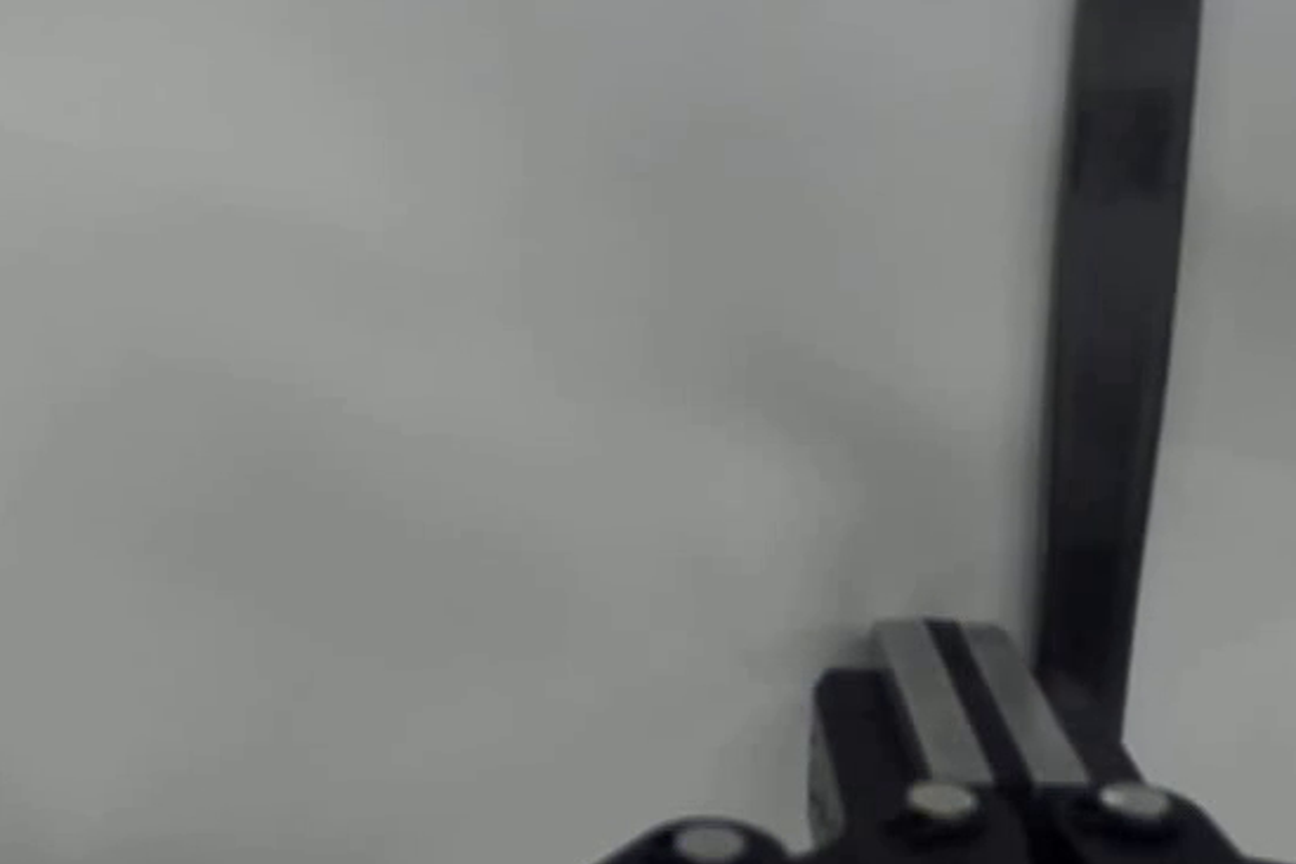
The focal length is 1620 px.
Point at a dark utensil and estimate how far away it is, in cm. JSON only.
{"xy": [1122, 253], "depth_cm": 15.7}
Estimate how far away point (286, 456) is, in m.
0.166
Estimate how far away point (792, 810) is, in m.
0.173
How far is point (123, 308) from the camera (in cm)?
16.3
